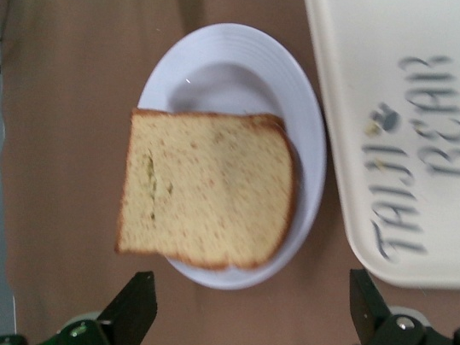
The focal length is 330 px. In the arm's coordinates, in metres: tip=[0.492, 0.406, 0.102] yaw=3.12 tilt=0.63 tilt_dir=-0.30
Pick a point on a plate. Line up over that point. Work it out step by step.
Plate: at (226, 67)
Where the gripper would land: (338, 237)
Gap right in the picture ≈ -0.090 m
Gap up in the picture ≈ 0.141 m
Picture right, in the arm's axes = (cos(yaw), sin(yaw)) = (cos(3.12), sin(3.12)) = (-1.000, 0.022)
Picture up, in the arm's axes = (-sin(yaw), cos(yaw)) = (-0.022, -1.000)
Move = gap right × picture right + gap up × picture up = -0.090 × (-1.000, 0.022) + 0.141 × (-0.022, -1.000) = (0.087, -0.143) m
Target = tip + move = (0.492, 0.406) + (0.087, -0.143) = (0.579, 0.263) m
Length of the move = √(0.087² + (-0.143)²) = 0.167 m
Lined up already (within 0.02 m)? 0.167 ≥ 0.02, so no
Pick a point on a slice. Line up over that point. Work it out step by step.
Slice: at (209, 197)
Where the gripper would land: (338, 237)
Gap right in the picture ≈ -0.073 m
Gap up in the picture ≈ 0.032 m
Picture right, in the arm's axes = (cos(yaw), sin(yaw)) = (cos(3.12), sin(3.12)) = (-1.000, 0.022)
Picture up, in the arm's axes = (-sin(yaw), cos(yaw)) = (-0.022, -1.000)
Move = gap right × picture right + gap up × picture up = -0.073 × (-1.000, 0.022) + 0.032 × (-0.022, -1.000) = (0.072, -0.034) m
Target = tip + move = (0.492, 0.406) + (0.072, -0.034) = (0.564, 0.372) m
Length of the move = √(0.072² + (-0.034)²) = 0.080 m
Lined up already (within 0.02 m)? 0.080 ≥ 0.02, so no
